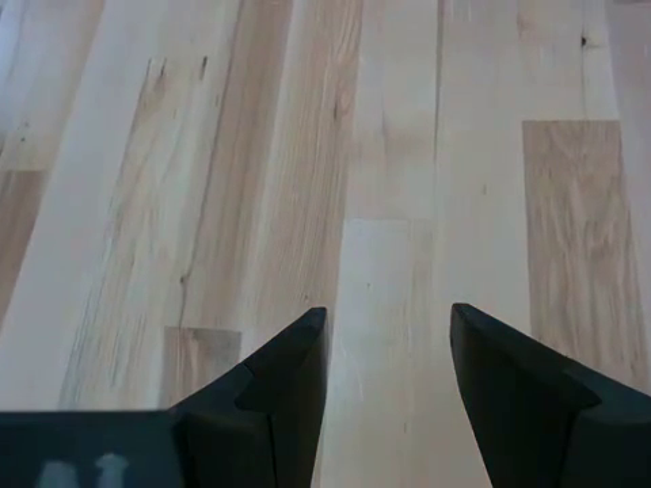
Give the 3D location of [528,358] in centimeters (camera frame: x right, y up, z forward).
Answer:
(3.5, -2.0, 7.3)

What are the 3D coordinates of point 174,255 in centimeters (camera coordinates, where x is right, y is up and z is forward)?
(-7.9, -0.6, 23.4)

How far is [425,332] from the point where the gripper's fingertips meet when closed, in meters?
0.098

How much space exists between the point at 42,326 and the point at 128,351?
0.172 ft

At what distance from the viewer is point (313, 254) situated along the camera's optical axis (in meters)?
0.221

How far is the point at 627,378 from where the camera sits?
0.178 m

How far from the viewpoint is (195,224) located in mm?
238

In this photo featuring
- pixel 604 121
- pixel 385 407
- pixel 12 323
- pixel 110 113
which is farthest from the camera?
pixel 110 113

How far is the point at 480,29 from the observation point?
246mm

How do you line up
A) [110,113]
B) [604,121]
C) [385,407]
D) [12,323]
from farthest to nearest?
[110,113] > [12,323] > [604,121] > [385,407]

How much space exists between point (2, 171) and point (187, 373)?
0.178 m

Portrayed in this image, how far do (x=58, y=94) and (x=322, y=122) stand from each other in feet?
0.571

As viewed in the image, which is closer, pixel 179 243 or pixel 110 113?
pixel 179 243

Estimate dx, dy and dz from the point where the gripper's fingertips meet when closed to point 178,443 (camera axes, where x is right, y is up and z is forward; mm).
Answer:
(-27, 4, -73)

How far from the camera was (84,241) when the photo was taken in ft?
0.808

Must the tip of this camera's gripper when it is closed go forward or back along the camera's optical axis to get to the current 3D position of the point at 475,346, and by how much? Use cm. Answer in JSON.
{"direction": "back", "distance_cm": 2.3}

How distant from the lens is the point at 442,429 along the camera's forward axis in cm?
18.5

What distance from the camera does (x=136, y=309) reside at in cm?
22.8

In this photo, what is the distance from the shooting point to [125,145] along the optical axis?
263mm

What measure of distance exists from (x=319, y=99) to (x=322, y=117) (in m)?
0.012

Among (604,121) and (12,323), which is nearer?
(604,121)

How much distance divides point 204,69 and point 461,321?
9.41 inches

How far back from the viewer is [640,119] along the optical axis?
21.2cm

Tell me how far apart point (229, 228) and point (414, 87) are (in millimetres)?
127

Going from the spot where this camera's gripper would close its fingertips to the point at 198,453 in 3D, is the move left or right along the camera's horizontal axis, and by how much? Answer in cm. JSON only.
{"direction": "left", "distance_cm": 2.6}

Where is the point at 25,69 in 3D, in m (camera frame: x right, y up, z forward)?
(-0.198, 0.115, 0.297)

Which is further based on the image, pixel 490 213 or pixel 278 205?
pixel 278 205
